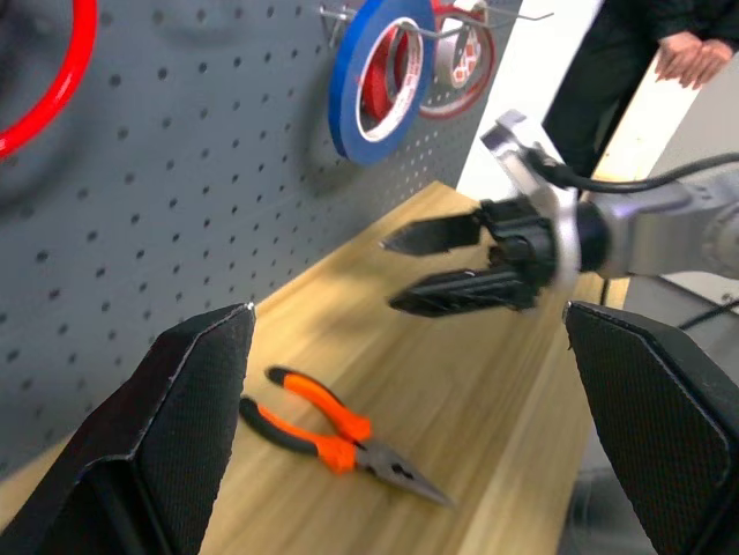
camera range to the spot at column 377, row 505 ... 29.5 centimetres.
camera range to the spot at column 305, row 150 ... 37.1 centimetres.
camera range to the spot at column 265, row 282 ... 41.9 centimetres.
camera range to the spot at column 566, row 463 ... 34.8 centimetres.
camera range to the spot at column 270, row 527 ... 27.2 centimetres.
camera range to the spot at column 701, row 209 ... 26.3 centimetres.
